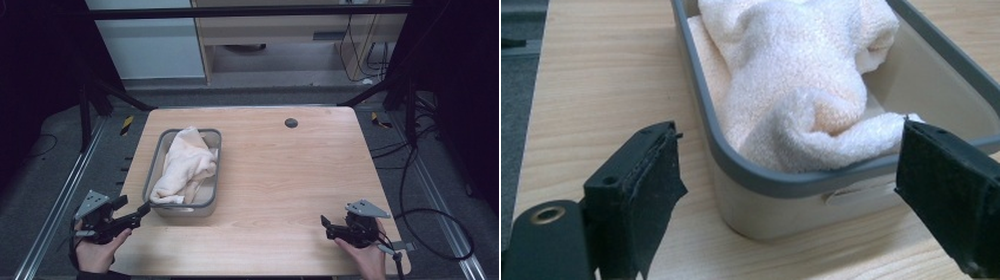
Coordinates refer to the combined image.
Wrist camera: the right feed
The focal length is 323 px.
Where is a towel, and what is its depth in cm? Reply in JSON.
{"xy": [797, 71], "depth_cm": 18.0}
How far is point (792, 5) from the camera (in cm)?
21.8
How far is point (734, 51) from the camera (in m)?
0.247
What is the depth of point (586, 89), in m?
0.274
